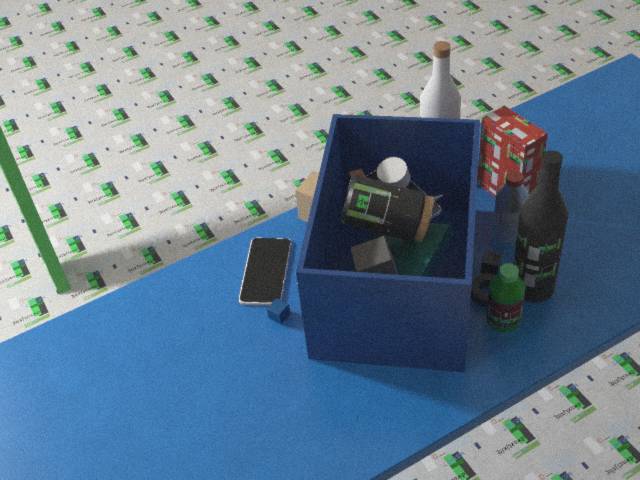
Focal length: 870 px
Question: At what distance from the camera does the bottle at (508, 209) appear? I need it in centimetres.
Answer: 153

Question: In three-dimensional space, how far apart are the bottle at (508, 209) and the block at (374, 257)? I need it in centimetres.
Answer: 29

Question: How far would I have to move to get from the spot at pixel (546, 443) to the spot at pixel (193, 204) in a straight line? I need it in centimetres.
Answer: 142

